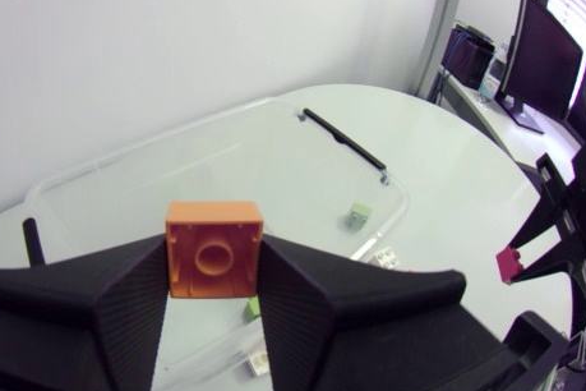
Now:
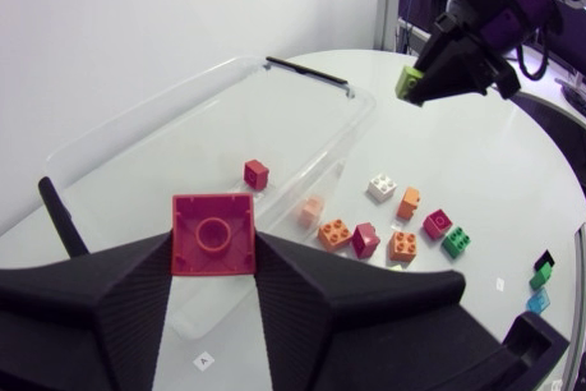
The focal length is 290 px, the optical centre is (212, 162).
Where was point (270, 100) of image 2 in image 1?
[295, 154]
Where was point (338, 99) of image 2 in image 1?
[371, 181]
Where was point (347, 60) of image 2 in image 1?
[378, 100]
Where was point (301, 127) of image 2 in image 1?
[322, 193]
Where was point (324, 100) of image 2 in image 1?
[355, 177]
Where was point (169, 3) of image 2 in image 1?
[207, 5]
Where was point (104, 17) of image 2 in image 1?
[131, 9]
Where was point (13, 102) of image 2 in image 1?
[16, 88]
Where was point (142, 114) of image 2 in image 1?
[149, 151]
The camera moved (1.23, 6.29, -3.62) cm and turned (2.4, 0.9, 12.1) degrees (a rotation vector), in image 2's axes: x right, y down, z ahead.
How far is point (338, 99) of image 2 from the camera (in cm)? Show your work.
Same point in image 1: (371, 181)
Lens distortion: too large to triangulate
Depth: about 27.5 cm
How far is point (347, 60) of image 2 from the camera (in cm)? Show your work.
Same point in image 1: (378, 100)
Lens distortion: too large to triangulate
Depth: about 73.4 cm
